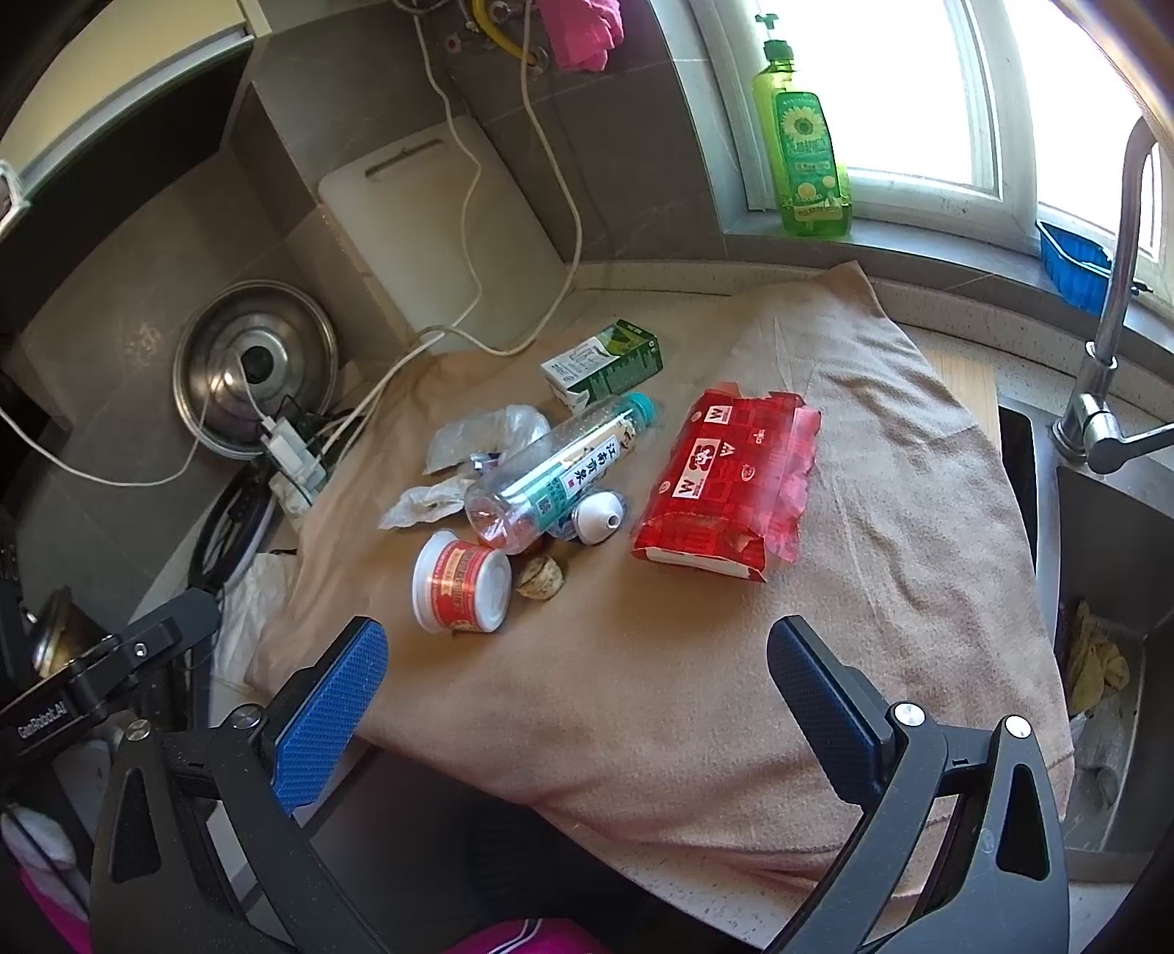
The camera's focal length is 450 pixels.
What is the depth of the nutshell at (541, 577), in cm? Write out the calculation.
True span ≈ 3.2 cm
Edge pixels: (528, 598), (554, 559)
Span in the image = √((554 - 528)² + (598 - 559)²) = 47 px
Depth = focal length × true span / span in the image = 450 × 3.2 / 47 = 30.6 cm
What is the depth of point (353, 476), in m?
0.507
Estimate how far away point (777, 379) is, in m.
0.363
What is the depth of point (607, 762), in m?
0.207
